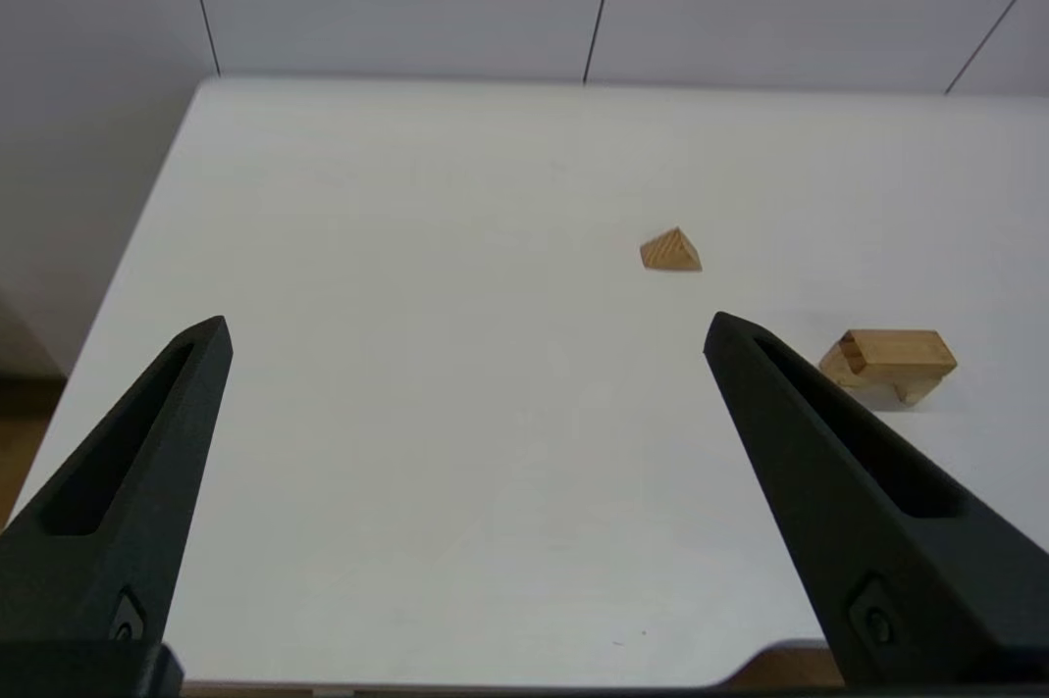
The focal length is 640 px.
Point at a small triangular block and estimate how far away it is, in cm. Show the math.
Position in the image: (668, 253)
Edge pixels: (641, 249), (695, 249)
Size in pixels = 695 − 641 = 54 px
Physical size ≈ 4.1 cm
Depth = focal length × physical size / size in pixels = 640 × 4.1 / 54 = 48.6 cm
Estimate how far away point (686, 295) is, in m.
0.494
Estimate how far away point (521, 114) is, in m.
0.643
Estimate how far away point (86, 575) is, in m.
0.067
